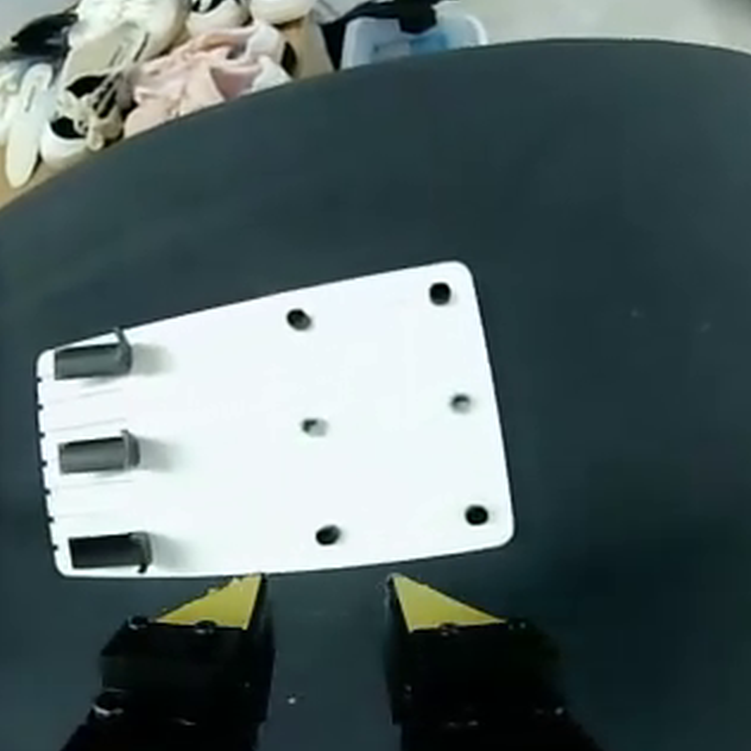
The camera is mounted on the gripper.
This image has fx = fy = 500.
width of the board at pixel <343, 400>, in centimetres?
Approximately 15.9 cm
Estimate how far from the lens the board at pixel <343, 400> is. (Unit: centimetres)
Approximately 27.5 cm
